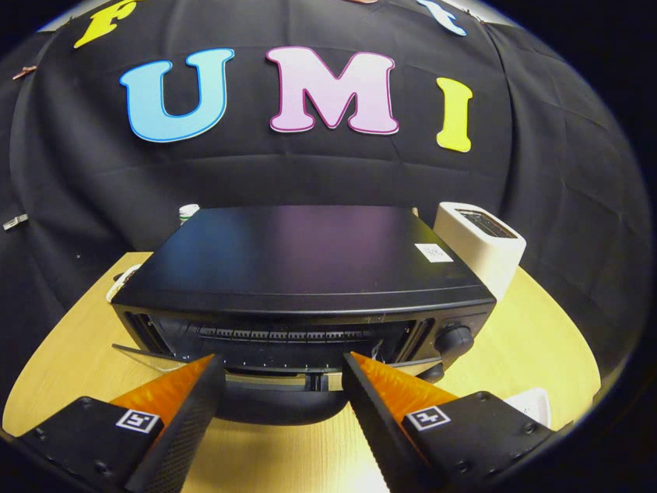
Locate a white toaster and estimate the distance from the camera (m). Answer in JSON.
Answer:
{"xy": [480, 244], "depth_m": 0.393}

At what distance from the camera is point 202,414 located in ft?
0.265

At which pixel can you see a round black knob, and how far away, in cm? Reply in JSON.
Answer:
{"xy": [454, 339], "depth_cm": 19.3}

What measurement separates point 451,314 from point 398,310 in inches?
2.17

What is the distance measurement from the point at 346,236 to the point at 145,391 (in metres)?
0.241

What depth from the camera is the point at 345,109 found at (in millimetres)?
635

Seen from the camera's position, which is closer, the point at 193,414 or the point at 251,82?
the point at 193,414

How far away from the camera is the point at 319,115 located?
0.635 m

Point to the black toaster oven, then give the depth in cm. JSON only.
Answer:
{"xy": [295, 269], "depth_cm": 21.4}

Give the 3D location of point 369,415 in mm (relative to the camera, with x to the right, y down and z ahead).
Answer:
(22, 84, 88)

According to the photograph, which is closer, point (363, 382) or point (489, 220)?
point (363, 382)

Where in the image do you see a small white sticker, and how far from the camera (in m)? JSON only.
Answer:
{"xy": [433, 253], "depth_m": 0.252}

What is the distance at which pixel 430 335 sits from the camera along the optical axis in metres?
0.201

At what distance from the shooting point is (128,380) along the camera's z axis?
236mm

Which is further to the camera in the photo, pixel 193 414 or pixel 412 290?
pixel 412 290

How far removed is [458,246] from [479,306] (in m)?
0.309

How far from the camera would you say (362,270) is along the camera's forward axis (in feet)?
0.712

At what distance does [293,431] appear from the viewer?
219 mm

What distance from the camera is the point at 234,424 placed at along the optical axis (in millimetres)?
219

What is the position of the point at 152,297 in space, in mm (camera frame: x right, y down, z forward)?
(-138, 46, 164)

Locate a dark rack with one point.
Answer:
(289, 335)

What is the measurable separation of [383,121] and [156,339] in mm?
790
